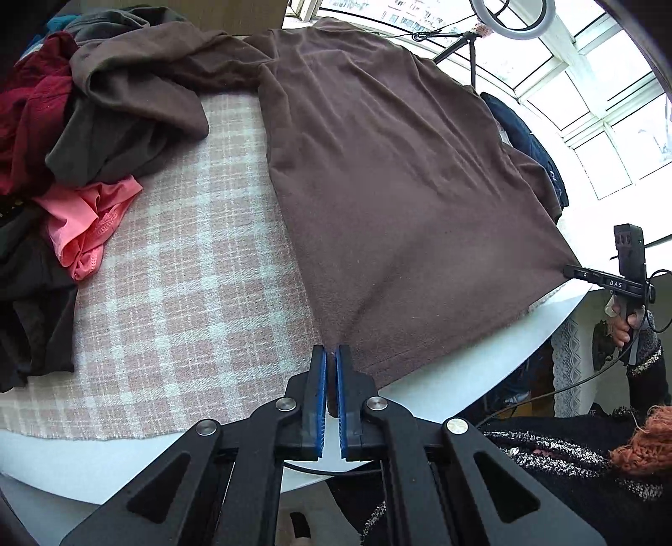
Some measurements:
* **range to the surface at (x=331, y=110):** 20.9cm
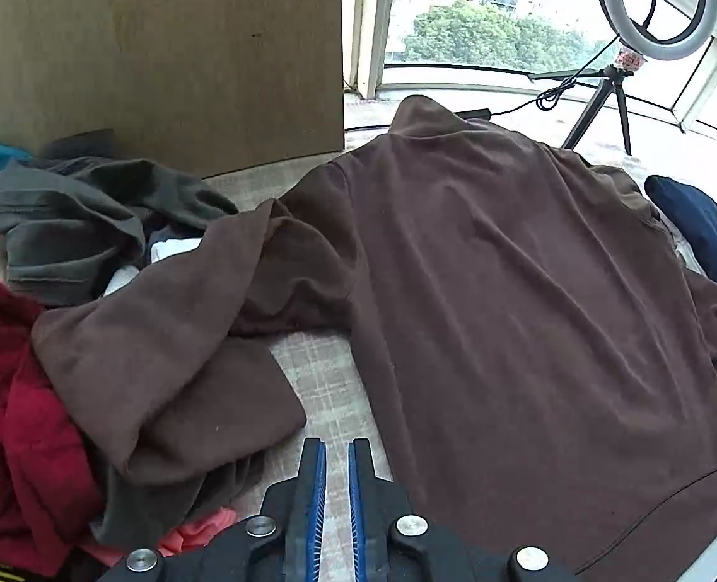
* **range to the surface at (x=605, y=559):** 21.1cm
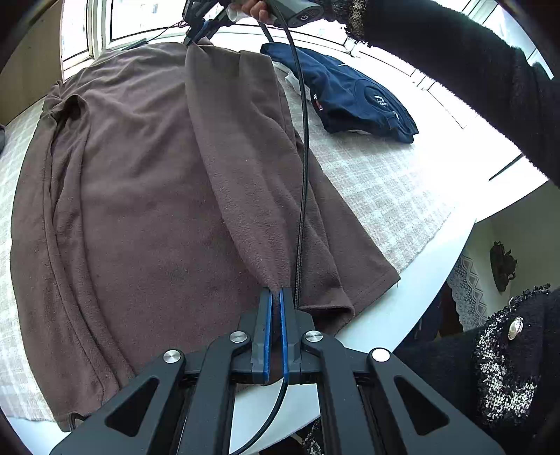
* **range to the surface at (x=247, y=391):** 12.5cm
